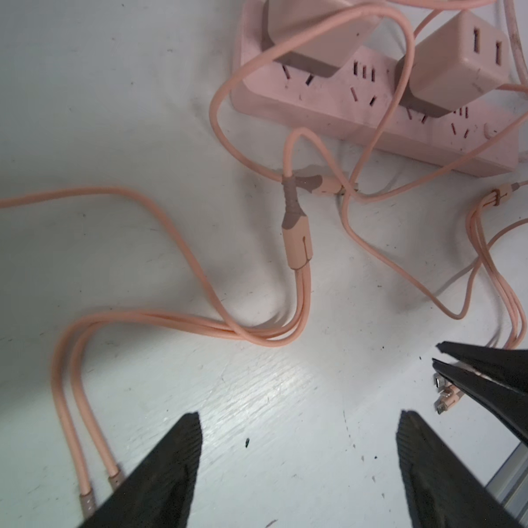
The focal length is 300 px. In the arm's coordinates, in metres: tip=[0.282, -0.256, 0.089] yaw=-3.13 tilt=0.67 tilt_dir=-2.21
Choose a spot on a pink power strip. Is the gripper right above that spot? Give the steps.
Pink power strip: pixel (341, 119)
Where the gripper would land: (241, 362)
Offset right in the picture ≈ 0.048 m
Offset up in the picture ≈ 0.127 m
Picture right, in the arm's axes = (cos(yaw), sin(yaw)) = (cos(-3.13), sin(-3.13)) = (-1.000, -0.012)
Picture up, in the arm's axes = (-sin(yaw), cos(yaw)) = (0.012, -1.000)
Move = offset right * picture right + offset up * picture up = 0.048 * (-1.000, -0.012) + 0.127 * (0.012, -1.000) = (-0.046, -0.128) m
Goal = tip + move = (0.282, -0.256) + (-0.046, -0.128) = (0.236, -0.384) m
Length of the move = sqrt((-0.046)^2 + (-0.128)^2) = 0.136 m
Lined up (within 0.02 m)? 0.136 >= 0.02, so no
